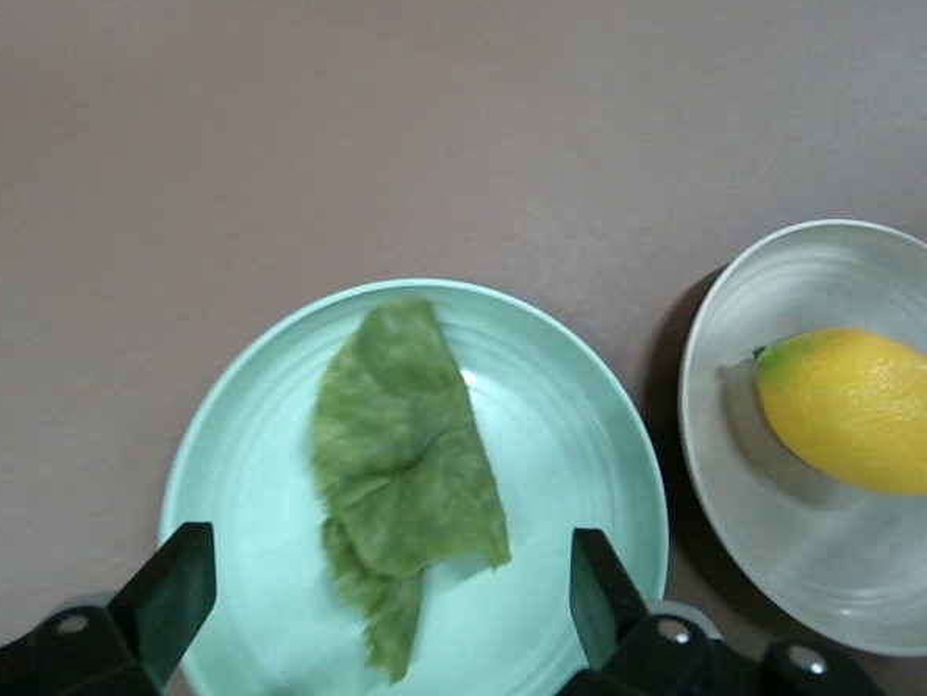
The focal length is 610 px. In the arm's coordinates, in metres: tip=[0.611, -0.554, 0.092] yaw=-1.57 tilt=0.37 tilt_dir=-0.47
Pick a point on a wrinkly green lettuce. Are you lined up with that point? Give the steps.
Wrinkly green lettuce: pixel (400, 465)
Going straight down, the gripper lands at: (375, 534)
Error right in the picture ≈ 0.011 m
Error up in the picture ≈ 0.025 m
Picture right, in the arm's axes = (cos(yaw), sin(yaw)) = (cos(-1.57), sin(-1.57)) = (0.001, -1.000)
Picture up, in the arm's axes = (-sin(yaw), cos(yaw)) = (1.000, 0.001)
Move = error right × picture right + error up × picture up = 0.011 × (0.001, -1.000) + 0.025 × (1.000, 0.001) = (0.025, -0.011) m
New position = tip + move = (0.611, -0.554) + (0.025, -0.011) = (0.636, -0.565) m
Length of the move = √(0.025² + (-0.011)²) = 0.027 m
Lined up (within 0.02 m)? 0.027 ≥ 0.02, so no
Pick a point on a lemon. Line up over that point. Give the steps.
Lemon: pixel (841, 390)
Going straight down, the gripper lands at: (375, 534)
Error right in the picture ≈ 0.184 m
Error up in the picture ≈ 0.051 m
Picture right, in the arm's axes = (cos(yaw), sin(yaw)) = (cos(-1.57), sin(-1.57)) = (0.001, -1.000)
Picture up, in the arm's axes = (-sin(yaw), cos(yaw)) = (1.000, 0.001)
Move = error right × picture right + error up × picture up = 0.184 × (0.001, -1.000) + 0.051 × (1.000, 0.001) = (0.051, -0.184) m
New position = tip + move = (0.611, -0.554) + (0.051, -0.184) = (0.662, -0.738) m
Length of the move = √(0.051² + (-0.184)²) = 0.191 m
Lined up already (within 0.02 m)? 0.191 ≥ 0.02, so no
